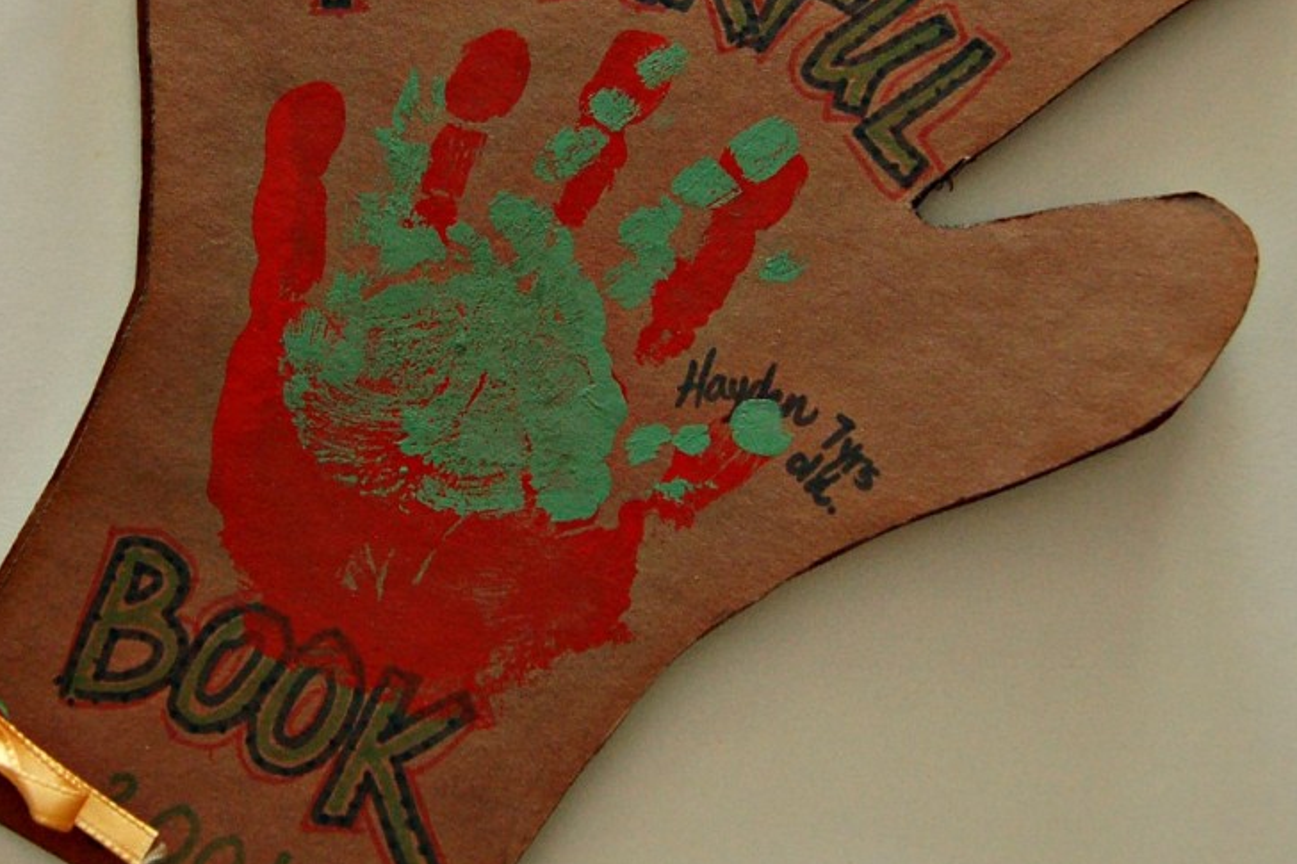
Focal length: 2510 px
**Question:** How much is the distance from the painted handprint at (480,367) to pixel (547,214)?
**Answer:** 34 mm.

**Question:** Depth estimate for pixel (633,456), please.
**Answer:** 515 mm.

**Question:** What's the distance from my viewpoint to pixel (68,284)?
**Answer:** 522 mm.

**Question:** In this picture, how far from the camera is the painted handprint at (480,367)?
**Answer:** 513 mm.

**Question:** Pixel (640,626) — depth?
**Answer:** 512 mm.

**Question:** At what distance from the camera does pixel (547,214) appear?
**Answer:** 515 mm.

**Question:** Now find how far pixel (640,626) is from pixel (68,284).
**Answer:** 137 mm.

